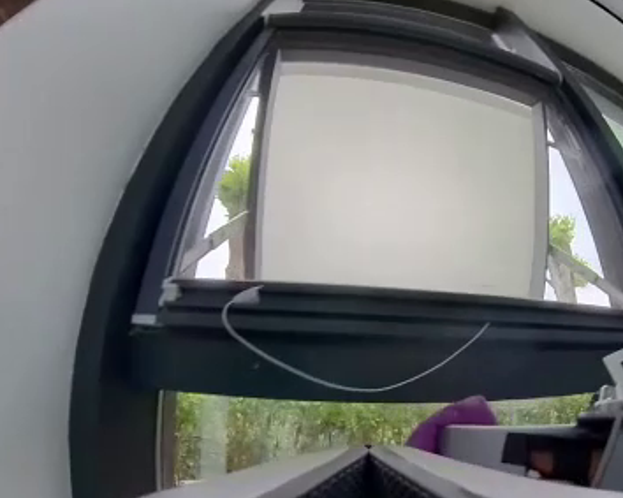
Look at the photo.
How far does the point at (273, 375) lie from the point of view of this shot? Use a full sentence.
The point at (273, 375) appears at a camera distance of 23.9 centimetres.

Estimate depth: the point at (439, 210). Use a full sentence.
The camera's distance to the point at (439, 210) comes out to 61.7 centimetres.

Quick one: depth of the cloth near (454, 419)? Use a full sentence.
The camera is separated from the cloth near (454, 419) by 15.2 centimetres.

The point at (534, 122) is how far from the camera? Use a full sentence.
The depth of the point at (534, 122) is 62.0 centimetres.

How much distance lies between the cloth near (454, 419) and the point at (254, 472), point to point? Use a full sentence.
A string stretched from the cloth near (454, 419) to the point at (254, 472) would measure 16.2 centimetres.

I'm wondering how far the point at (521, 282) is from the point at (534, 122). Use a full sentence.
The real-world distance between the point at (534, 122) and the point at (521, 282) is approximately 49.4 centimetres.

